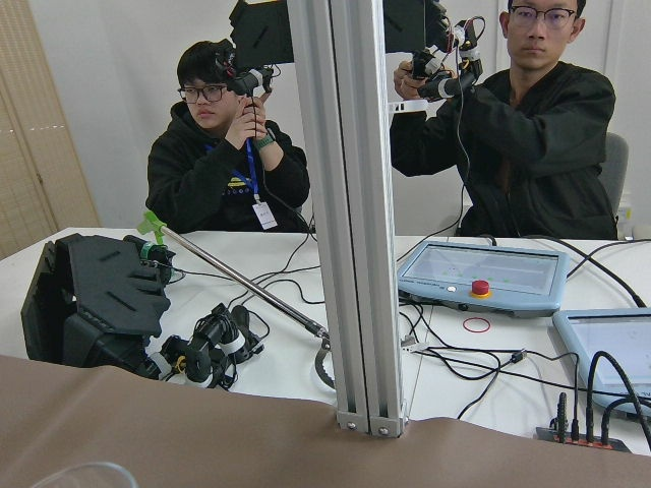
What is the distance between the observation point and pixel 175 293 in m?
1.02

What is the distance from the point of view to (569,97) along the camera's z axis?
3.823 feet

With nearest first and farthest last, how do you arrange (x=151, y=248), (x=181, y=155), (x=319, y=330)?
(x=319, y=330) → (x=151, y=248) → (x=181, y=155)

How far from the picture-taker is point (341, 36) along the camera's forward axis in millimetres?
323

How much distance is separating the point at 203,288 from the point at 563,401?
0.73 m

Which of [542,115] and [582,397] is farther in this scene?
[542,115]

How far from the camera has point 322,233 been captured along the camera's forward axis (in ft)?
1.29

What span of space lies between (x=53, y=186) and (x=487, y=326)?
2109 mm

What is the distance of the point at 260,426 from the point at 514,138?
954 millimetres

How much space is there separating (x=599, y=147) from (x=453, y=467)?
1071mm

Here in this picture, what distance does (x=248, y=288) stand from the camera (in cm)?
91.7

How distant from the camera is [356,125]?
34.6 centimetres

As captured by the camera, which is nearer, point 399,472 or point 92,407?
point 399,472

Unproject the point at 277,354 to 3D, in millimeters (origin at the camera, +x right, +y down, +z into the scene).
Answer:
(-82, 185, 780)

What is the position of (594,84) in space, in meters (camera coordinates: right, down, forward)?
(0.658, -0.388, 1.153)

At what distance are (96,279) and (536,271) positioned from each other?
30.31 inches

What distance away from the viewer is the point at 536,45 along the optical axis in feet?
3.91

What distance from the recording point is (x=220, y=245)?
1.25 metres

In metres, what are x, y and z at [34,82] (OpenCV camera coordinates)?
(-1.308, -0.714, 2.093)

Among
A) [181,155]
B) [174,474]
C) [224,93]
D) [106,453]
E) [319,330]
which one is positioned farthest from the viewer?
[181,155]

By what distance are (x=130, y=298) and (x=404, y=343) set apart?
17.81 inches

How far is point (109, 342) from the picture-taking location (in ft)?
2.28

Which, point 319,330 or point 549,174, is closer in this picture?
point 319,330
